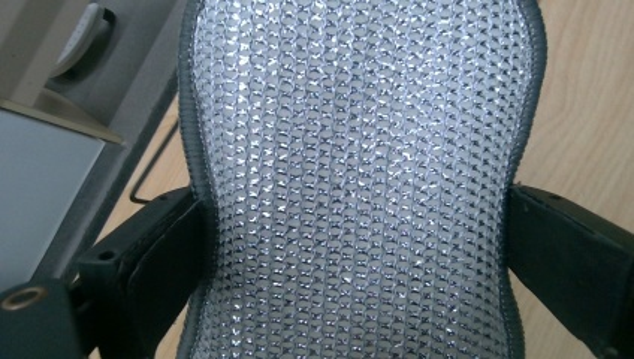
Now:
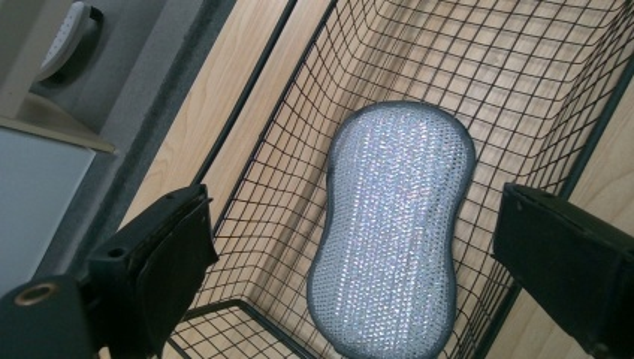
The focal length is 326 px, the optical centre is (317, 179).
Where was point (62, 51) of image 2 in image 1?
[76, 49]
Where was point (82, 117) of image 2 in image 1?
[93, 111]
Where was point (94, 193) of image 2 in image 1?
[102, 182]
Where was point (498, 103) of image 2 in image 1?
hidden
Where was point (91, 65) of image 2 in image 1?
[103, 62]
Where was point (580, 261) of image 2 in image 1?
on the gripper
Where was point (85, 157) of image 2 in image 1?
[95, 147]
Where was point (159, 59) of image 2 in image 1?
[166, 56]
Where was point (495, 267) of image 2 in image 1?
hidden
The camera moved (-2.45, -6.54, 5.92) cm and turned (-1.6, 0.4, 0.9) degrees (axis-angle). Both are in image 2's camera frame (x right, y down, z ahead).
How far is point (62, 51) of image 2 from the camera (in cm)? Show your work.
Match in image 1: (76, 49)
Lens distortion: small
Corrected for the turn = (76, 49) rotated by (1.6, -0.4, -0.9) degrees = (68, 42)
Parallax in y = 42 - 51 = -9 px, too small to triangulate
Depth ~ 130.3 cm
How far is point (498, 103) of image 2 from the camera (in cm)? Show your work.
Match in image 1: hidden, so can't triangulate
Depth ~ 21.6 cm
